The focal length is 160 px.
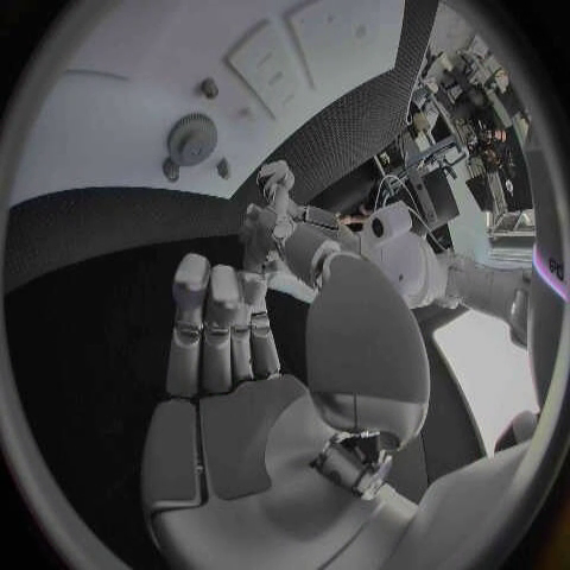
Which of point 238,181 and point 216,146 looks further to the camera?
point 238,181

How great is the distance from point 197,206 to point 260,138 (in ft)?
0.53

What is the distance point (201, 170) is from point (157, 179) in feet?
0.22

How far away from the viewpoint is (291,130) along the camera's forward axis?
0.23 metres

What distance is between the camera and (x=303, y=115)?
20.3cm

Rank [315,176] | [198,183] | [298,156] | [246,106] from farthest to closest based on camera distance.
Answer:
[315,176] → [298,156] → [198,183] → [246,106]

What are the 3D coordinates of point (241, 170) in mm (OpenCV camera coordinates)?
(-72, -167, 261)

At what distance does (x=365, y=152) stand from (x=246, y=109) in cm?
46.3

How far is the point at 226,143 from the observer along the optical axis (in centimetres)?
18.5

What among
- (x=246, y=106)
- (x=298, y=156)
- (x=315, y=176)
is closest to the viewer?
(x=246, y=106)

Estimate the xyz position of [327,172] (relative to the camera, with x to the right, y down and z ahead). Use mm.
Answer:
(149, -287, 458)

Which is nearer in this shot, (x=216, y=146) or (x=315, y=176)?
(x=216, y=146)

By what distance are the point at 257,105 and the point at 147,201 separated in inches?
7.62

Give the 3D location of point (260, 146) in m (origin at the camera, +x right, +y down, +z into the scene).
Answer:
(-0.034, -0.184, 0.230)

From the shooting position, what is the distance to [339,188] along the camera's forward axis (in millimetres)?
1129

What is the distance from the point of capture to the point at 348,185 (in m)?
1.10

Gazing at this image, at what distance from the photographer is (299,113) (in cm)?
19.5

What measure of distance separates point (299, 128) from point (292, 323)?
47.67 inches

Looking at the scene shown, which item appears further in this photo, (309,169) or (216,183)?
(309,169)

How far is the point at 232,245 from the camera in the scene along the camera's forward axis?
3.426 feet

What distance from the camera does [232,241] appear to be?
104.5cm

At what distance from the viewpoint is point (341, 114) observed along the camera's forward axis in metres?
0.23

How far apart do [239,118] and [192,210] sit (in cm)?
18.2
